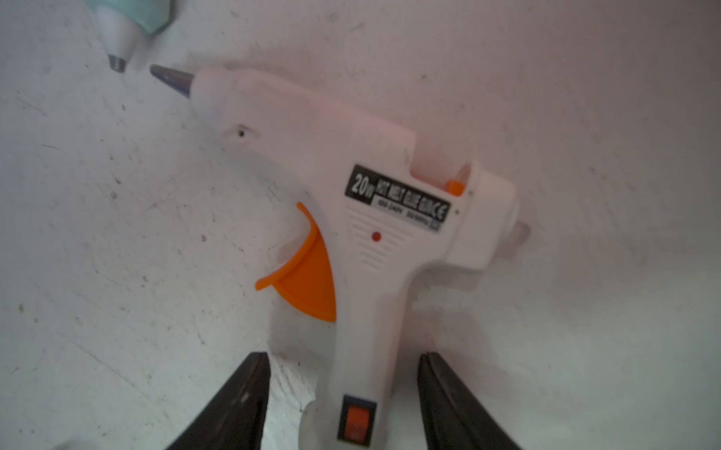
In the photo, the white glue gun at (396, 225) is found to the right of the gripper.
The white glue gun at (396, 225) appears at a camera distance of 7.4 centimetres.
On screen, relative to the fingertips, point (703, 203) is higher.
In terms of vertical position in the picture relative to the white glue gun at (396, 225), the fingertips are further down.
